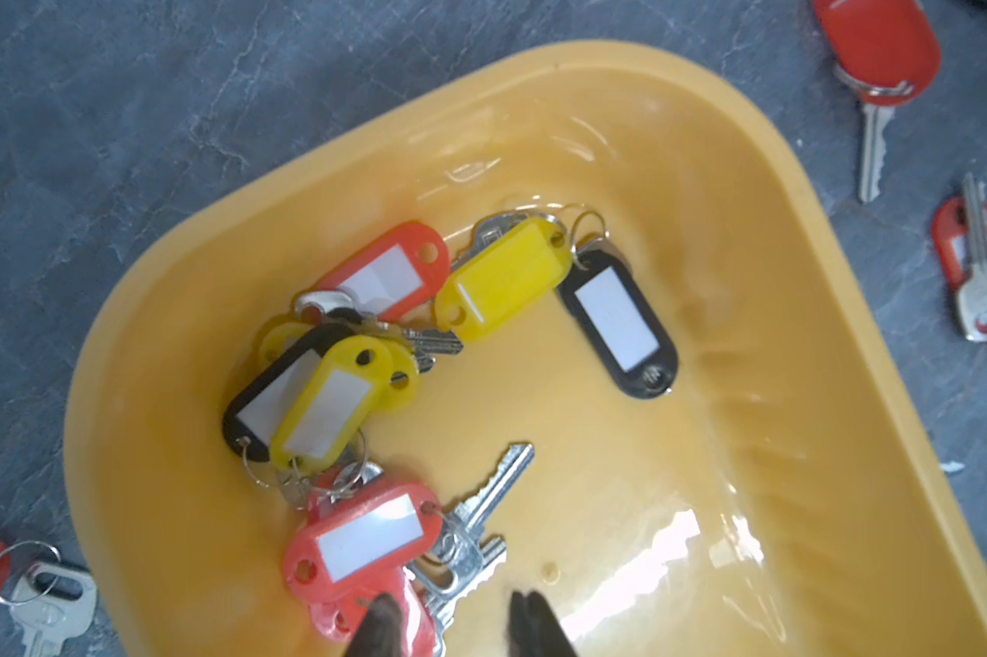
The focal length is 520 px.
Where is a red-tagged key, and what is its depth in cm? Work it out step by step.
Pixel: (395, 274)
Endpoints: (355, 302), (444, 241)
Size in the image = √((444 - 355)² + (302 - 241)²) = 108 px
Real size ≈ 3.2 cm
Distance = focal length · real size / size in the image = 520 · 3.2 / 108 = 15.4 cm
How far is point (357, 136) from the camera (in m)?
0.104
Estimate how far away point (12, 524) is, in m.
0.166
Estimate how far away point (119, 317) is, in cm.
10.4
